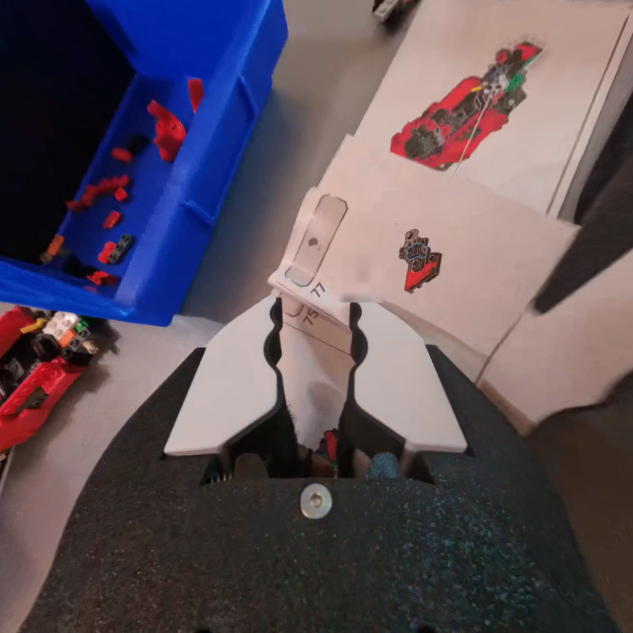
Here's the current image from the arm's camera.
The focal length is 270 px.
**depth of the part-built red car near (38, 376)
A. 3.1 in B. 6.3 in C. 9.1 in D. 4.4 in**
B. 6.3 in

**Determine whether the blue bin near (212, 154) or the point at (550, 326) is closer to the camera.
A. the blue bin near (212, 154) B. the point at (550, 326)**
B. the point at (550, 326)

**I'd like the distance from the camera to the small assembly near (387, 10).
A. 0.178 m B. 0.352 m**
A. 0.178 m

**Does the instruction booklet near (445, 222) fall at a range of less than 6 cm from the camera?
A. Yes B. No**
B. No

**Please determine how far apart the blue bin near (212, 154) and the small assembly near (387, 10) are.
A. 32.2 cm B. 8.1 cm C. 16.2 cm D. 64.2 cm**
C. 16.2 cm

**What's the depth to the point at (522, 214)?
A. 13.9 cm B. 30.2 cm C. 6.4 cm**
A. 13.9 cm

